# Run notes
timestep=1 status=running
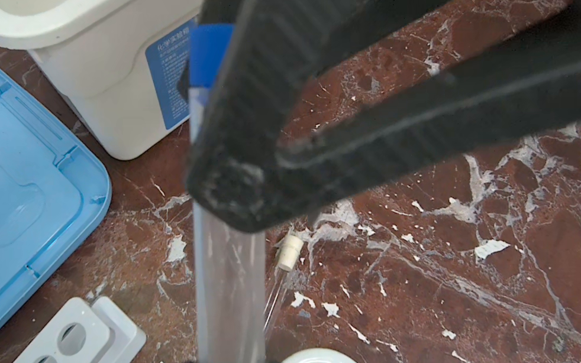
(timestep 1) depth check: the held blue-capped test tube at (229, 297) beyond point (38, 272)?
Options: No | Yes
No

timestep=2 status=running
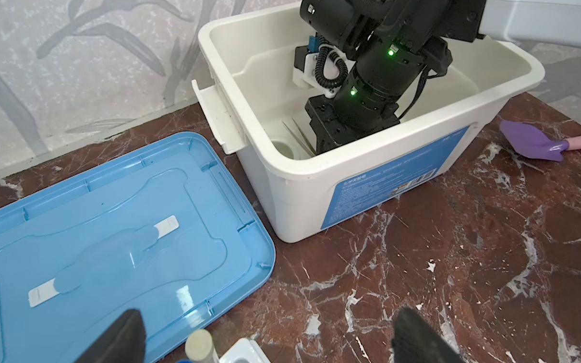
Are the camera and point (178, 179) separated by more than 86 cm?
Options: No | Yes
No

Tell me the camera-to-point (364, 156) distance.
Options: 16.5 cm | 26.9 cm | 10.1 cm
26.9 cm

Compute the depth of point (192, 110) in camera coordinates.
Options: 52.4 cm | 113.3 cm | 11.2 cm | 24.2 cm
52.4 cm

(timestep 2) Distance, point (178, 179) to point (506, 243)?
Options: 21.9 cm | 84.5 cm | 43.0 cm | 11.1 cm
43.0 cm

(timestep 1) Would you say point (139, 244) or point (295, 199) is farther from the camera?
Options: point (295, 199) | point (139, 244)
point (139, 244)

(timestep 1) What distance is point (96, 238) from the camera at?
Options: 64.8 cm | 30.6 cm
30.6 cm

